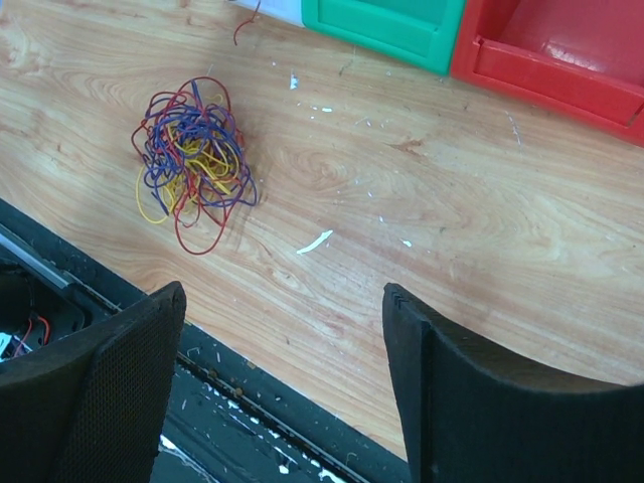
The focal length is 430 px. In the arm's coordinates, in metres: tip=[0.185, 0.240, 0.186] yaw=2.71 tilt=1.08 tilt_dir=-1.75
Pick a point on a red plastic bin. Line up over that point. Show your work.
Red plastic bin: pixel (609, 60)
Where the gripper would land: (400, 300)
Gap right in the picture ≈ 0.136 m
Gap up in the picture ≈ 0.146 m
Picture right, in the arm's axes = (cos(yaw), sin(yaw)) = (cos(2.71), sin(2.71)) = (-0.908, 0.418)
Picture up, in the arm's axes = (-sin(yaw), cos(yaw)) = (-0.418, -0.908)
Move = gap right * picture right + gap up * picture up = 0.136 * (-0.908, 0.418) + 0.146 * (-0.418, -0.908) = (-0.185, -0.076) m
Goal = tip + move = (0.185, 0.240) + (-0.185, -0.076) = (0.000, 0.164) m
Distance to move = sqrt((-0.185)^2 + (-0.076)^2) = 0.200 m
Lined up to begin with (within 0.02 m)? 0.200 >= 0.02, so no
